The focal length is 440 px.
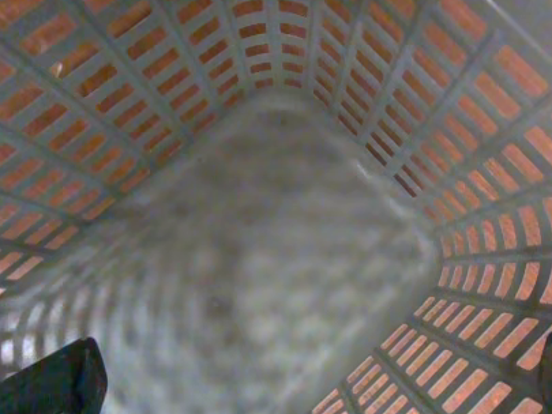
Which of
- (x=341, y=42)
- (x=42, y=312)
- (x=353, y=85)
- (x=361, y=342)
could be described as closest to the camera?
(x=341, y=42)

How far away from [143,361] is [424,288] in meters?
0.241

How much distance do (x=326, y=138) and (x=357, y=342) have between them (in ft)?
0.591

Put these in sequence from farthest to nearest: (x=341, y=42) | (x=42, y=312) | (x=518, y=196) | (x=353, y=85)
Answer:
(x=42, y=312) → (x=353, y=85) → (x=341, y=42) → (x=518, y=196)

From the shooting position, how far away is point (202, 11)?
0.284 metres

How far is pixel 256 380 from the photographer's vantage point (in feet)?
1.206

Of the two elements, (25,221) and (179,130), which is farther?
(179,130)

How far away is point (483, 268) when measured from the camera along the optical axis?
0.285m

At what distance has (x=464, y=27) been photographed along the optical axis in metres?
0.185

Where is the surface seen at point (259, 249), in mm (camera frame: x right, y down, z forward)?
(-13, 37, 386)

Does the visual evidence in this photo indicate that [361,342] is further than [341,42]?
Yes

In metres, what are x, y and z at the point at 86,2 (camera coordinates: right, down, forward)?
(-0.091, -0.100, 0.224)

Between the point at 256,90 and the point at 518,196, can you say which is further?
the point at 256,90

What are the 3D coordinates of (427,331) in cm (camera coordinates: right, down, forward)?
(10.6, 8.7, 30.0)

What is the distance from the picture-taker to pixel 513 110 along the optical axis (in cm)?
19.3

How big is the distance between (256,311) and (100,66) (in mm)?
220

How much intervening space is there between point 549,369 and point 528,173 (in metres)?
0.155

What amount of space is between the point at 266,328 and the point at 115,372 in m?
0.128

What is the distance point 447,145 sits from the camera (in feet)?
0.867

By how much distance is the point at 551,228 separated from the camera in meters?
0.214

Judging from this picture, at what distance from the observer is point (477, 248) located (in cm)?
29.7

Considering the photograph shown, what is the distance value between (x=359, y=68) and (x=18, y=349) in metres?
0.353

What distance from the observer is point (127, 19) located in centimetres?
25.0
